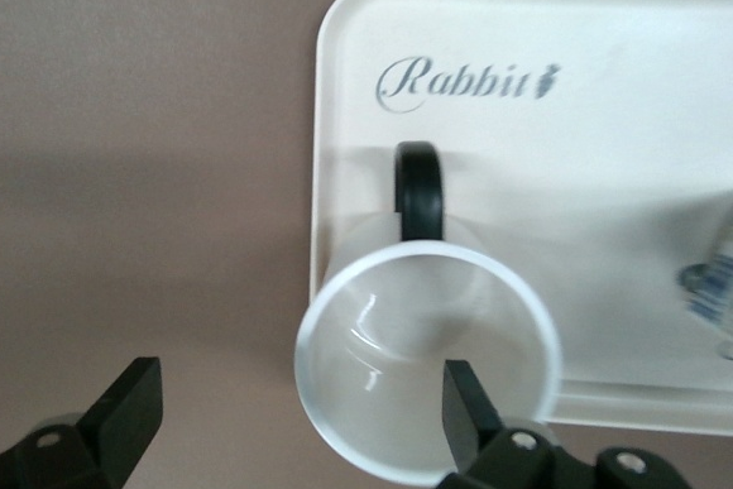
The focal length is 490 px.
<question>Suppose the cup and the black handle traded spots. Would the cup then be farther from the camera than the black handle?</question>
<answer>no</answer>
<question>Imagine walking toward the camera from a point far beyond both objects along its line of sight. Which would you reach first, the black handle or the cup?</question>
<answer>the cup</answer>
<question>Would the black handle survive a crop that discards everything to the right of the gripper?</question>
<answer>no</answer>
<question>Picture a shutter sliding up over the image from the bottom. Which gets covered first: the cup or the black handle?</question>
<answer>the cup</answer>
